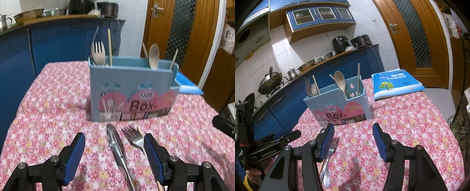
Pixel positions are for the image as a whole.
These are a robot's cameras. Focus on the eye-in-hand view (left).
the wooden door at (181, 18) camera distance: 101.5 cm
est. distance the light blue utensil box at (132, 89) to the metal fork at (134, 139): 8.4 cm
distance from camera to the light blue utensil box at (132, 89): 20.1 cm
